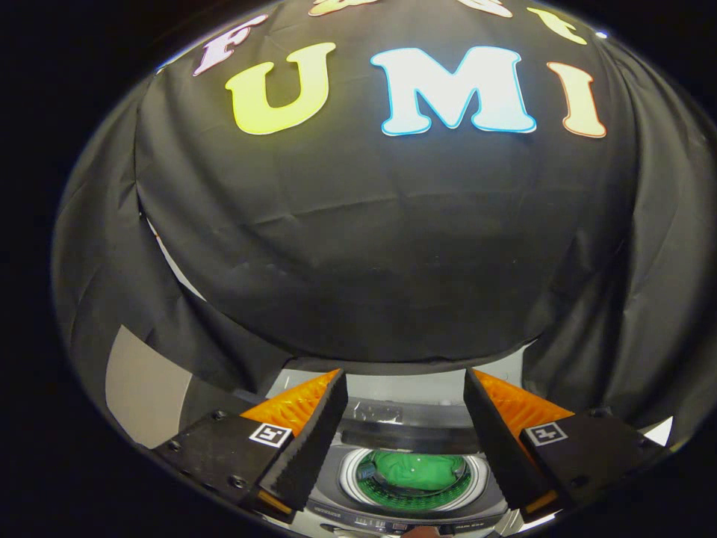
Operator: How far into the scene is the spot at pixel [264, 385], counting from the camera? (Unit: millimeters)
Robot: 1191
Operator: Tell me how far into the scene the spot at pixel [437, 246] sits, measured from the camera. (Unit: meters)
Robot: 0.642
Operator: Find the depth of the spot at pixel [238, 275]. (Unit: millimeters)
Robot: 846
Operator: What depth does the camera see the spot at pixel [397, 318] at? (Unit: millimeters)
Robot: 871
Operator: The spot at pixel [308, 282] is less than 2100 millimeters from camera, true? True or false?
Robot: true
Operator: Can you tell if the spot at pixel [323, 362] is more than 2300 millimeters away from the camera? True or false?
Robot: false
